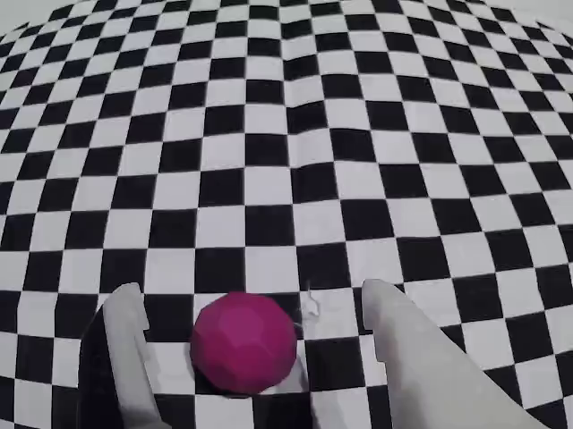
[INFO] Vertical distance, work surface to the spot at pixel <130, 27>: 0 millimeters.
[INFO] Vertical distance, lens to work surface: 167 millimeters.
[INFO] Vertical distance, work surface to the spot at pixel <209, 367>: 24 millimeters.
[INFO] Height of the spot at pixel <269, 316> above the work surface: 29 millimeters.
